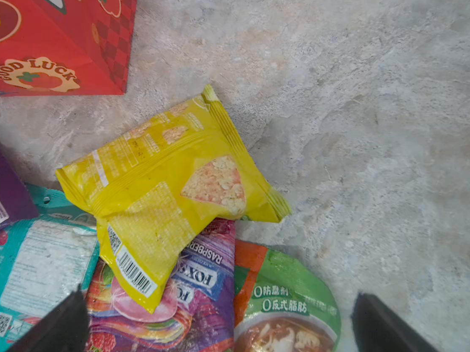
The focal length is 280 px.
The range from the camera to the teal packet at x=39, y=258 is 8 inches.
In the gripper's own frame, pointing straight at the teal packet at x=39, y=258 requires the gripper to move down.
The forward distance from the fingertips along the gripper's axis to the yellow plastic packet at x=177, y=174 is 4 inches.
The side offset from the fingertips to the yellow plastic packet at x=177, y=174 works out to 1 inch left.
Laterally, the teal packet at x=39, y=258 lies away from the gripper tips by 5 inches left.
